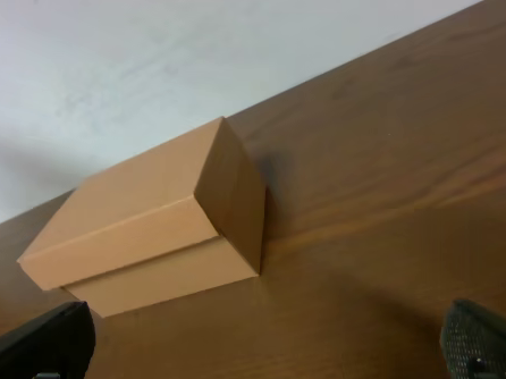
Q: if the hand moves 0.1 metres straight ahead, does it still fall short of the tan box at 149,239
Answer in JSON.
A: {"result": true}
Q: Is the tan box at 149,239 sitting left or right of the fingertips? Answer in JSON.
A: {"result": "left"}
